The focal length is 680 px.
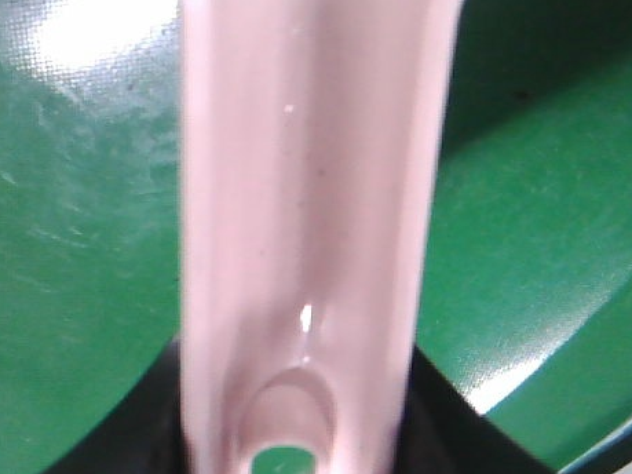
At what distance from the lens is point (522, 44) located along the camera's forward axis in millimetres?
153

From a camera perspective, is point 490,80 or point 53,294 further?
point 53,294

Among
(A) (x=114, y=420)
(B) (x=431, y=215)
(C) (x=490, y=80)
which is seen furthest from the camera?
(B) (x=431, y=215)

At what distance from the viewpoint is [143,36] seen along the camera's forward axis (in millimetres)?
145

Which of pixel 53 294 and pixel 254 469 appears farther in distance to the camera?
pixel 254 469

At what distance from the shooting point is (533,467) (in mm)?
78

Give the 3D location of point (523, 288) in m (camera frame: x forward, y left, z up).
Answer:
(0.196, -0.058, -0.014)

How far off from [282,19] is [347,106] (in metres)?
0.016

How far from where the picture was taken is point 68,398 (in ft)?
0.733

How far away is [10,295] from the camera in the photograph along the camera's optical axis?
7.67 inches

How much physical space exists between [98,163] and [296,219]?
0.081 meters

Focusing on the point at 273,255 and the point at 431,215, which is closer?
the point at 273,255

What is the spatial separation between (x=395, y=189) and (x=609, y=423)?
0.549 feet

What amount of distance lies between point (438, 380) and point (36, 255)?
12.9cm

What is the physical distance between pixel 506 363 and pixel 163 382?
0.145 m

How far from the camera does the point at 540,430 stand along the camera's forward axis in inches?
9.30

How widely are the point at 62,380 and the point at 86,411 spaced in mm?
16

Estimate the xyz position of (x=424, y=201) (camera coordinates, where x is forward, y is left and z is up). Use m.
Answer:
(0.122, -0.019, 0.006)

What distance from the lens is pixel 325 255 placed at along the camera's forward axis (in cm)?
10.6

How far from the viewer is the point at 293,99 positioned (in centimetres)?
10.3

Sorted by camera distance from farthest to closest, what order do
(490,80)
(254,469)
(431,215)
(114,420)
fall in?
(254,469) → (431,215) → (490,80) → (114,420)

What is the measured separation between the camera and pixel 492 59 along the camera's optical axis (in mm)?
155

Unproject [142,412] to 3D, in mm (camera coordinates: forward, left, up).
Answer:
(87, 22, -22)
